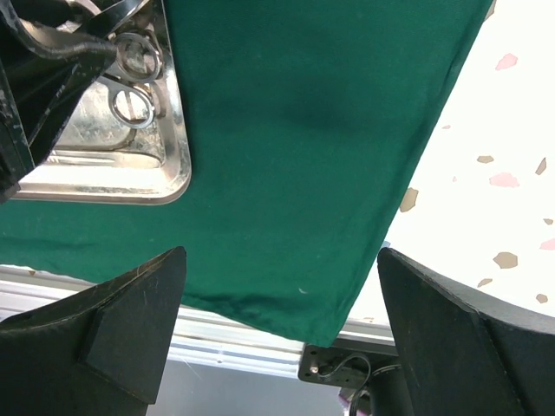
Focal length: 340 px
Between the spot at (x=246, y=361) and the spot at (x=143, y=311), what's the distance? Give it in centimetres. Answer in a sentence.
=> Measured point to point, the spot at (x=246, y=361) and the spot at (x=143, y=311) are 29.1 cm apart.
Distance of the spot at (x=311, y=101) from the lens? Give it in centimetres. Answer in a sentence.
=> The distance between the lens and the spot at (x=311, y=101) is 19.9 cm.
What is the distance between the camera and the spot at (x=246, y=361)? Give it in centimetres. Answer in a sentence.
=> The distance from the camera to the spot at (x=246, y=361) is 36.5 cm.
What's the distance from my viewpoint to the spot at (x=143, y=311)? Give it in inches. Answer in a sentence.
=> The spot at (x=143, y=311) lies at roughly 4.1 in from the camera.
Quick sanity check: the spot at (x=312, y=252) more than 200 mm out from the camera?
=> yes
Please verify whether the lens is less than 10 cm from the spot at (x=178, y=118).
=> no
